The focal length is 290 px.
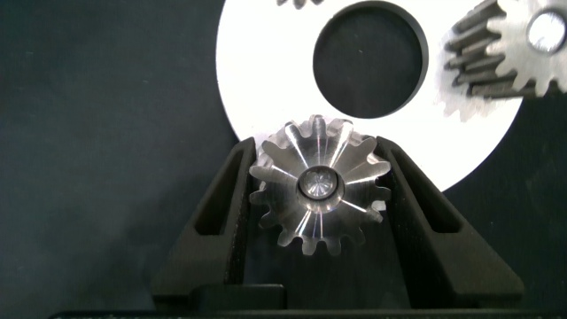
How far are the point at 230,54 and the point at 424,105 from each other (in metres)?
0.089

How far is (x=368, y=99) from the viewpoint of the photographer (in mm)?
133

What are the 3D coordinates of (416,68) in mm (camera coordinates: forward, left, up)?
(130, -59, 42)

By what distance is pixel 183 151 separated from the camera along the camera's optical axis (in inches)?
5.69

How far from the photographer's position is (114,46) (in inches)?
5.48

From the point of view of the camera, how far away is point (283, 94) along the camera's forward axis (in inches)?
5.08

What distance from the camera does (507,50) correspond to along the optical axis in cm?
9.5

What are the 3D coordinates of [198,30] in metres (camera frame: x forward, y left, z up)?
(0.135, 0.042, 0.061)

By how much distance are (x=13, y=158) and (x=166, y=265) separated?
0.145 meters

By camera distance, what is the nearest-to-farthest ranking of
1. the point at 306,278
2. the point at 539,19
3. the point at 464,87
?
the point at 539,19 → the point at 464,87 → the point at 306,278

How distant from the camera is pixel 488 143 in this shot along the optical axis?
12.7 centimetres

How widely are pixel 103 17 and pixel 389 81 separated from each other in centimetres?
14.0

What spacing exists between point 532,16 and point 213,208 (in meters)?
0.121

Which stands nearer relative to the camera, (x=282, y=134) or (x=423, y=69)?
(x=282, y=134)

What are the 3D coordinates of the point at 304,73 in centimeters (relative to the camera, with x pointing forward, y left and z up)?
(12.8, -0.7, 3.9)

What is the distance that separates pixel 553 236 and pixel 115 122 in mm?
222

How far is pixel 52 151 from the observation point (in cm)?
15.0

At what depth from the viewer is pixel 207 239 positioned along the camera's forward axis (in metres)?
0.074

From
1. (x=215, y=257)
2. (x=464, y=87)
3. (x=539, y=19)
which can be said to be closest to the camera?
(x=215, y=257)

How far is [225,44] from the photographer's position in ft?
0.421

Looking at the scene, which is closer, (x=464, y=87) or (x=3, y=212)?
(x=464, y=87)

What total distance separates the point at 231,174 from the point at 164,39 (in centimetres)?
8.3
